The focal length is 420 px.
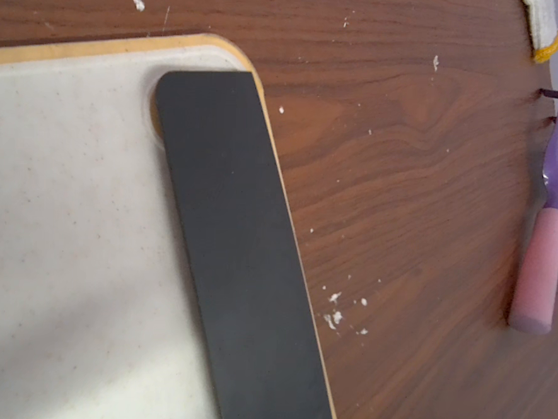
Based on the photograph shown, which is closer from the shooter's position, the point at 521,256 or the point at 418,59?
the point at 418,59

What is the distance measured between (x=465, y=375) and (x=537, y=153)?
0.722 ft

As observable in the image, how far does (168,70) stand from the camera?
0.16 metres

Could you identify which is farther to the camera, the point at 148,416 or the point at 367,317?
the point at 367,317

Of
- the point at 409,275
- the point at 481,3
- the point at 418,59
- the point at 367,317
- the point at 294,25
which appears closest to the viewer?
the point at 294,25

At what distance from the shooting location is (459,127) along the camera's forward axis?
0.34 metres

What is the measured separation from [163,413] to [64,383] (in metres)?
0.04

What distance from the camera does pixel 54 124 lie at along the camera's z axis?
124 millimetres

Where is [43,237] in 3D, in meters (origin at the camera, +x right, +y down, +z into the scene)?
(-0.073, 0.008, 0.119)

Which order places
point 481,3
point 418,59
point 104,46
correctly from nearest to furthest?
point 104,46 → point 418,59 → point 481,3

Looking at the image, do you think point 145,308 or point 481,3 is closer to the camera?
point 145,308

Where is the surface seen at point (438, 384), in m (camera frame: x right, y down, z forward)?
(0.095, 0.104, 0.295)

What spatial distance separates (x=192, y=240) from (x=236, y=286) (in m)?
0.03

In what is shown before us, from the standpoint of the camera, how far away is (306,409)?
199 millimetres

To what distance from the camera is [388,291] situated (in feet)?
0.86

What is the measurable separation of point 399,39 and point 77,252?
0.24 metres

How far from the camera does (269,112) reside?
0.657 ft

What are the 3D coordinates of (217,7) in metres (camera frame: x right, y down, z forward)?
(-0.028, -0.080, 0.181)

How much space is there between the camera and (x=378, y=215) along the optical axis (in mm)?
259

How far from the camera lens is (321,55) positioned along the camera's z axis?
231 mm

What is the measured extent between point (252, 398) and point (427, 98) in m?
0.22

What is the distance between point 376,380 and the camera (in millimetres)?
247

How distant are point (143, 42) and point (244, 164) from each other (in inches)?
2.42
